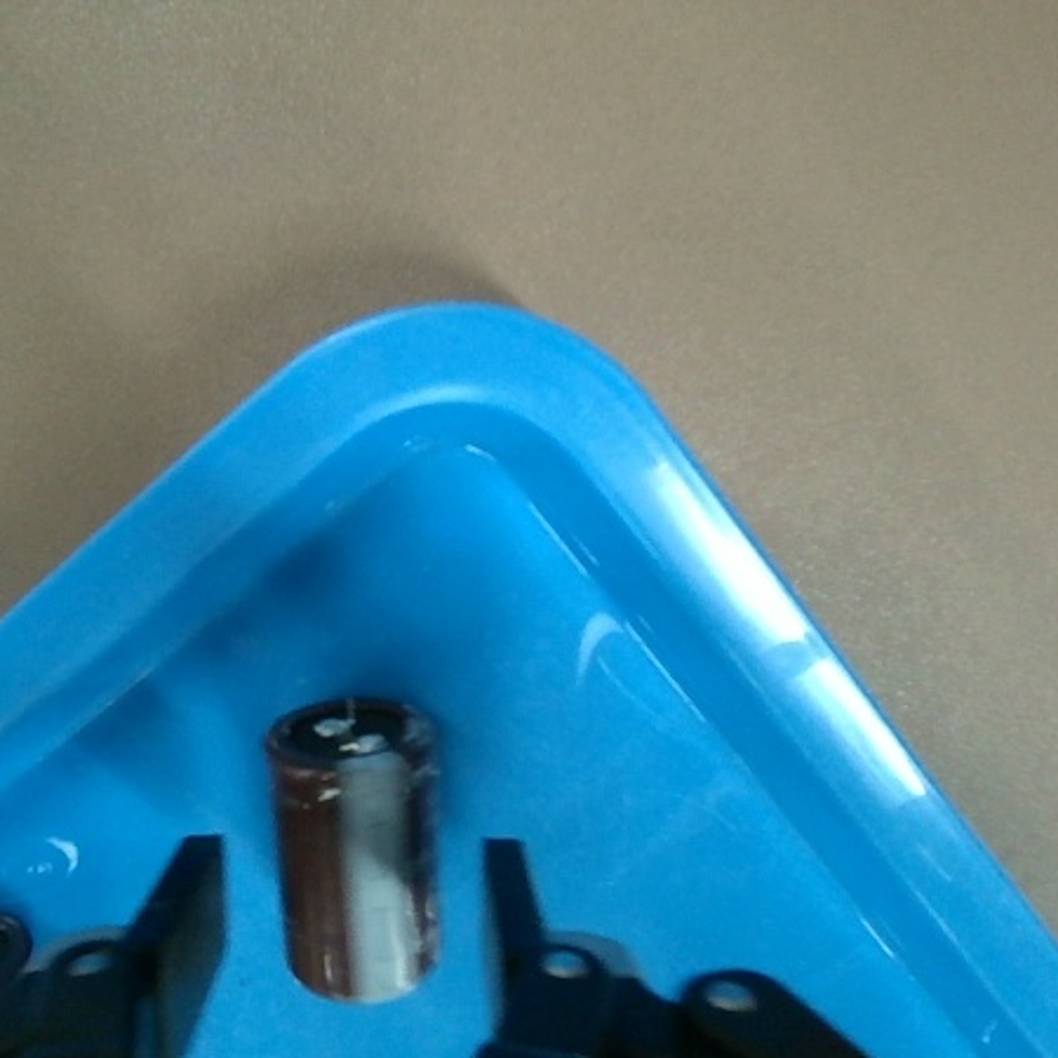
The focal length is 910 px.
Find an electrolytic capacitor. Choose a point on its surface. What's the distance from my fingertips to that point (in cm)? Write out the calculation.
Where the fingertips would meet: at (350, 918), depth ≈ 16.4 cm
Electrolytic capacitor: at (351, 852), depth ≈ 15.4 cm
Forward = object depth - fingertip depth = 15.4 - 16.4 = -1.0 cm
Right of the fingertips ≈ 0.1 cm
Down from the fingertips ≈ -1.5 cm
Distance = √(forward² + right² + down²) = √((-1.0)² + 0.1² + (-1.5)²) = 1.8 cm
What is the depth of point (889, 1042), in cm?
19.2
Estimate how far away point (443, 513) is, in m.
0.16
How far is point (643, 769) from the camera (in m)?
0.17
